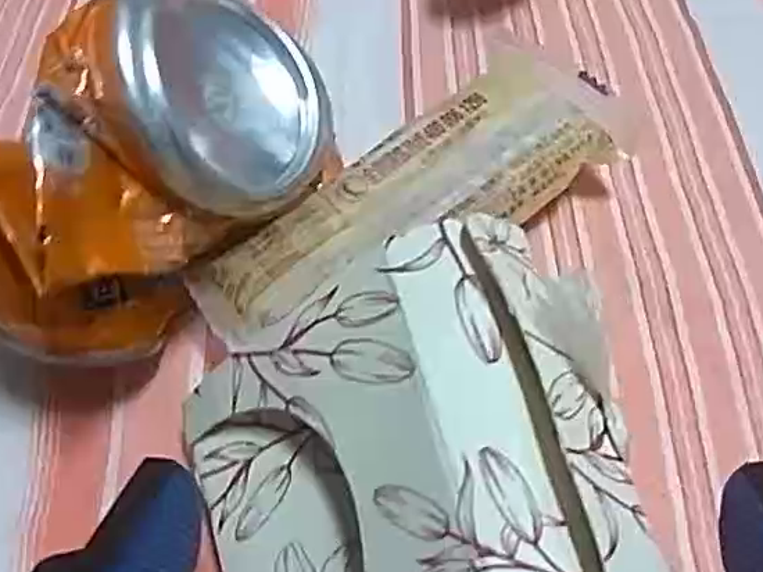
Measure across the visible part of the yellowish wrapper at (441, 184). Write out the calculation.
Physical size ≈ 9.6 cm
Edges: (225, 336), (589, 82)
Apparent size = √((589 - 225)² + (336 - 82)²) = 444 px
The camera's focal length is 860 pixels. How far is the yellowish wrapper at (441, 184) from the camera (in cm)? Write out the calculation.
Depth = focal length × physical size / apparent size = 860 × 9.6 / 444 = 18.6 cm
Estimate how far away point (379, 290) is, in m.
0.134
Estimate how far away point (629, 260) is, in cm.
18.7
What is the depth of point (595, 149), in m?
0.187
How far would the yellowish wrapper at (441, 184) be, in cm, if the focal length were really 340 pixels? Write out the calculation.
Depth = focal length × physical size / apparent size = 340 × 9.6 / 444 = 7.4 cm
